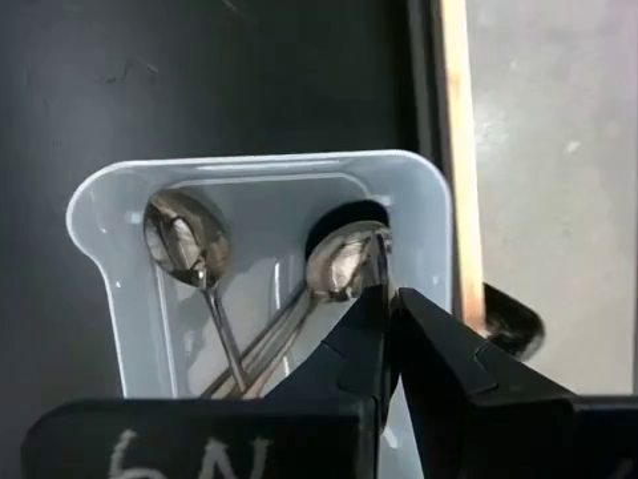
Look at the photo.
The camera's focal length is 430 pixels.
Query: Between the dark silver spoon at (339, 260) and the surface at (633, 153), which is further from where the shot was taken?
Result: surface at (633, 153)
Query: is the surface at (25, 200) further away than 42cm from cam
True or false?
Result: False
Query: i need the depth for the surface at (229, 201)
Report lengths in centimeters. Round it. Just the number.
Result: 25
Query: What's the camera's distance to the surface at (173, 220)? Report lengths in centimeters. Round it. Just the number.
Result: 22
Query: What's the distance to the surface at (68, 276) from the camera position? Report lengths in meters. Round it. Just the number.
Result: 0.24
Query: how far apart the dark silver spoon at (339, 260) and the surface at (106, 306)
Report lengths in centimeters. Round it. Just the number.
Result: 13
